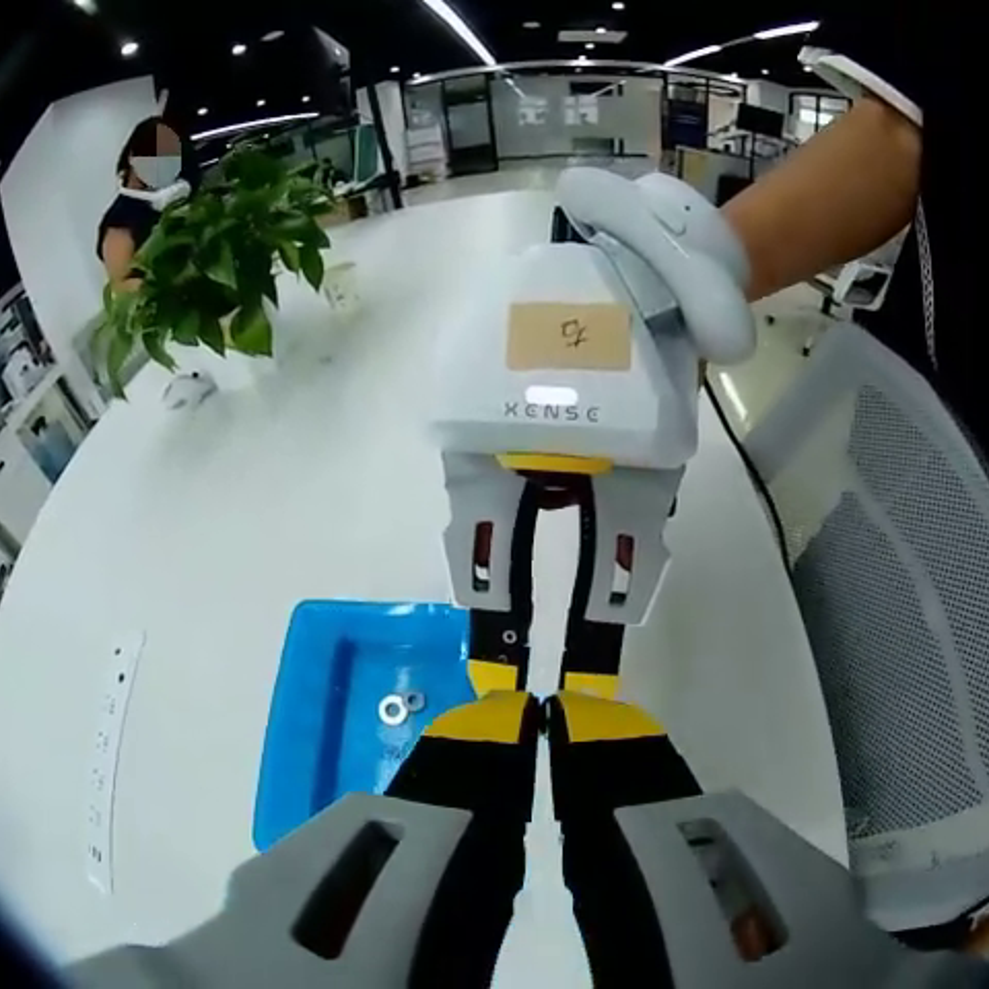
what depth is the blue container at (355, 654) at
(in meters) Roughly 0.268 m from the viewpoint.
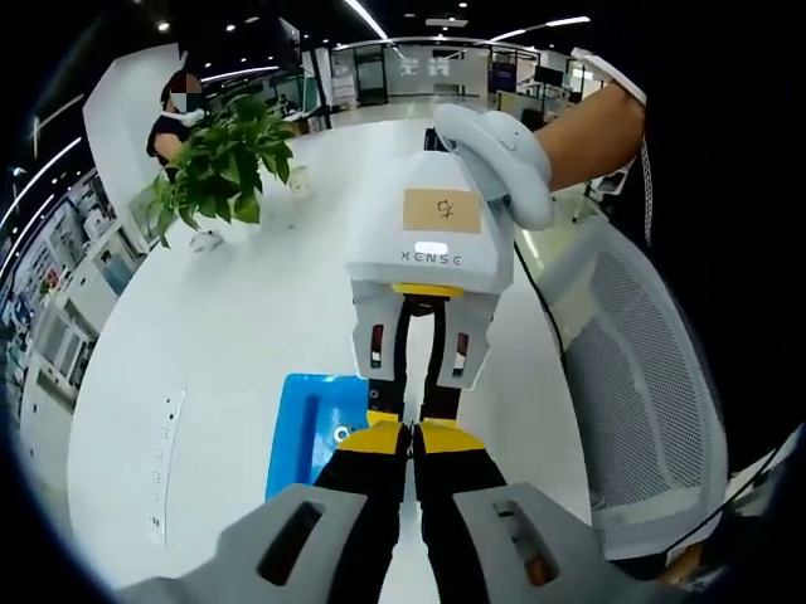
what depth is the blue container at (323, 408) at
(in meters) Roughly 0.293 m from the viewpoint.
